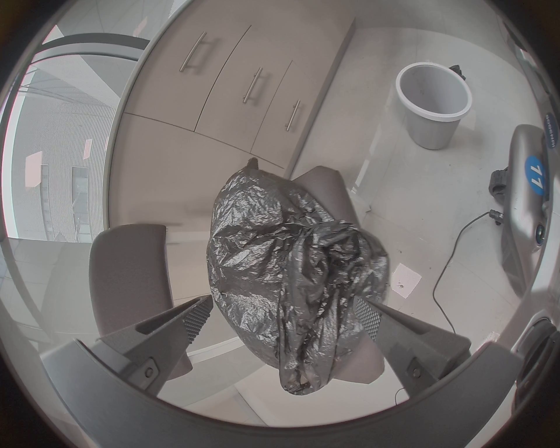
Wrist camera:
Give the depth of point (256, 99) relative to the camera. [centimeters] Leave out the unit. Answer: 45.2
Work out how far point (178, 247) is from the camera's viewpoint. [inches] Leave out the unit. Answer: 20.2
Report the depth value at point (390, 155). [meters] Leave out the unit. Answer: 0.500
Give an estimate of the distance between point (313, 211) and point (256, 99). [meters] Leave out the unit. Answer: 0.516
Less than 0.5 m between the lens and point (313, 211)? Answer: Yes
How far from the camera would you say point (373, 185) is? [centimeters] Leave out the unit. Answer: 55.0
